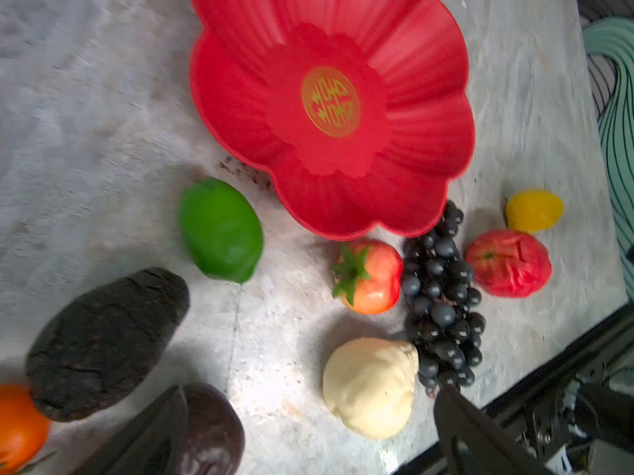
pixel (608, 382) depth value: 16.4 in
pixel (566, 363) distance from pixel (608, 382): 3.9 in
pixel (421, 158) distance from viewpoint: 10.4 in
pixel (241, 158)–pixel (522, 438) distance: 17.5 in
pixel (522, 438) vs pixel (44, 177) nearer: pixel (44, 177)
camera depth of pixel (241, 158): 6.4 in
